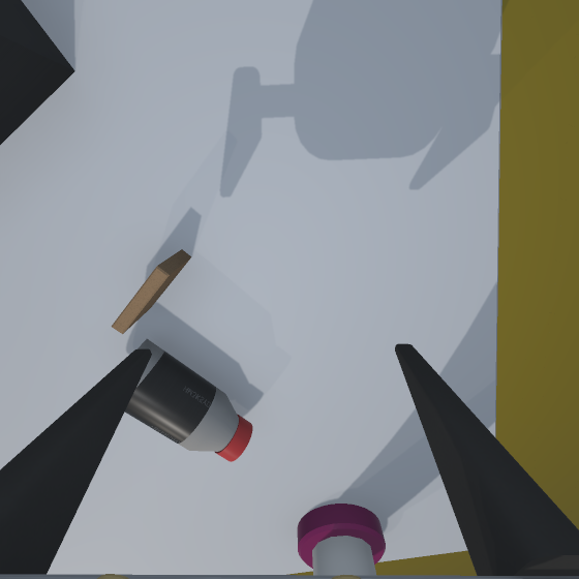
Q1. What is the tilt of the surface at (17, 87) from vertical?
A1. 0 degrees

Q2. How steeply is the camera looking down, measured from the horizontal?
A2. 67 degrees

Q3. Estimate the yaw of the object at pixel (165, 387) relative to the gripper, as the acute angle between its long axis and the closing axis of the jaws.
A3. 46 degrees

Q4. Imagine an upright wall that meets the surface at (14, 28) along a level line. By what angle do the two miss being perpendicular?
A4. 90 degrees

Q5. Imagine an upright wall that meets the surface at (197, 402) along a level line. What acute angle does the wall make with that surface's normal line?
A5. 63 degrees

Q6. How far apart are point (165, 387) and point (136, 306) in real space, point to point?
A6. 6 centimeters

